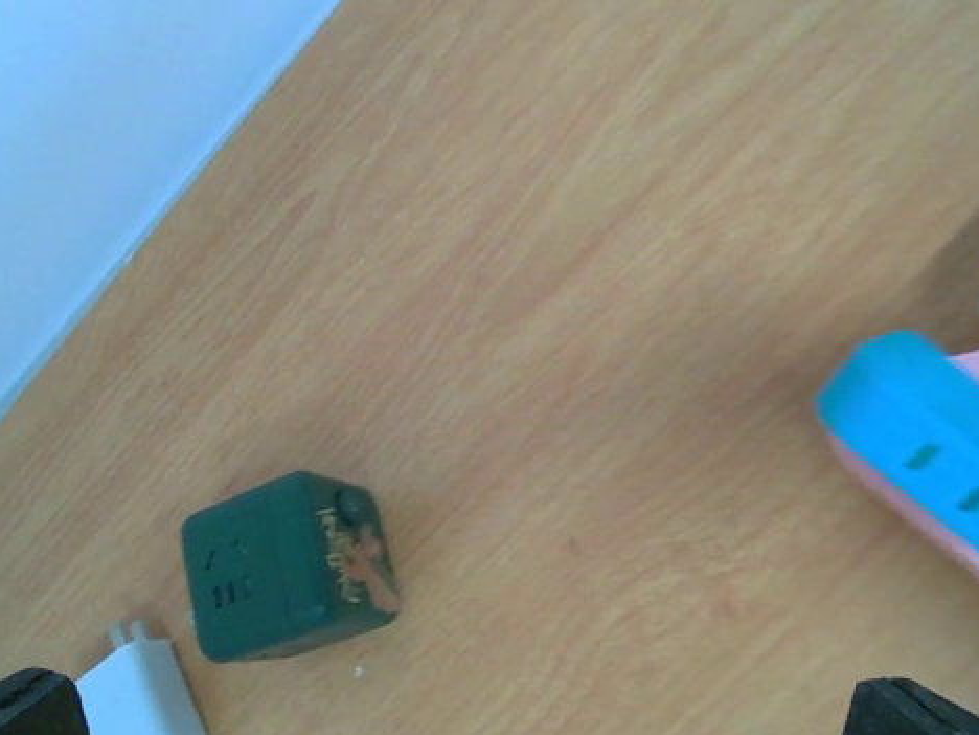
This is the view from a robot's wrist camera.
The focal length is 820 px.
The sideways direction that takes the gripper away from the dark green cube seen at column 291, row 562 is right.
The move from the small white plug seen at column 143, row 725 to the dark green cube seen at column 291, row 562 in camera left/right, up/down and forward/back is 7 centimeters to the right, 7 centimeters up and 5 centimeters back.
